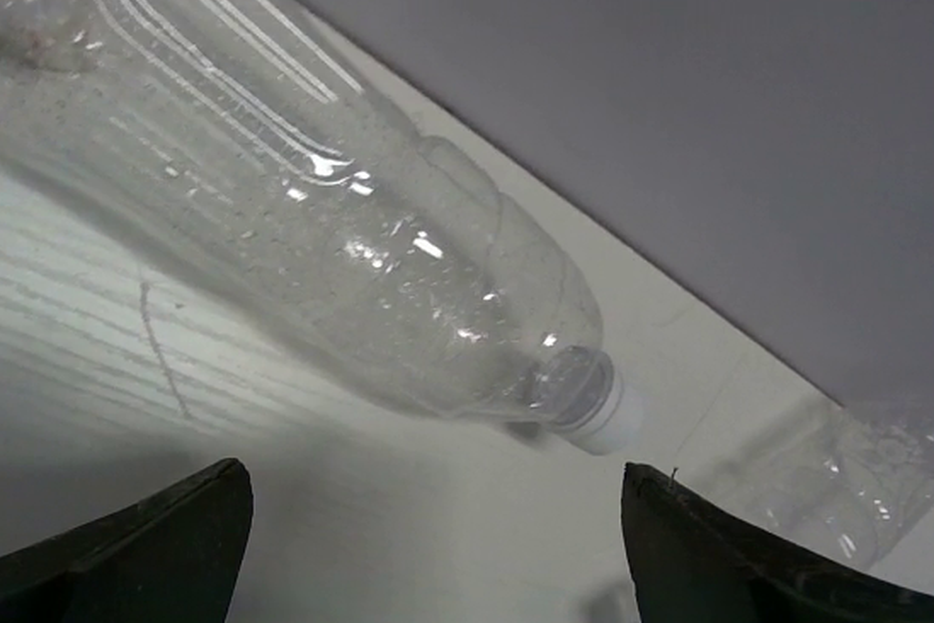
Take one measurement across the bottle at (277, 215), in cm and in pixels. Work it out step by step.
True size ≈ 8.2 cm
Edge pixels: (224, 296), (365, 82)
Size in pixels = √((365 - 224)² + (296 - 82)²) = 256 px
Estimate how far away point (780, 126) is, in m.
0.191
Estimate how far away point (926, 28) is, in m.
0.149
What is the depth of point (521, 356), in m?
0.250
